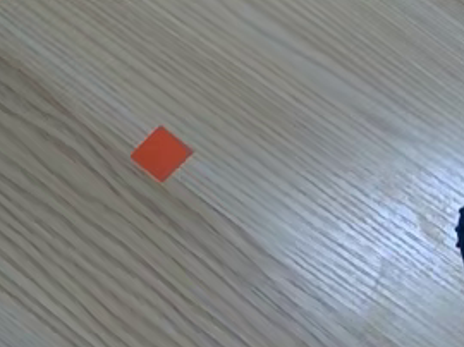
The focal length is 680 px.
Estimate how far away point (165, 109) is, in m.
0.306
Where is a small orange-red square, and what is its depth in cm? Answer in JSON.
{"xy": [162, 152], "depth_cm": 30.0}
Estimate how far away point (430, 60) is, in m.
0.334
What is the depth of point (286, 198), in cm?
30.1
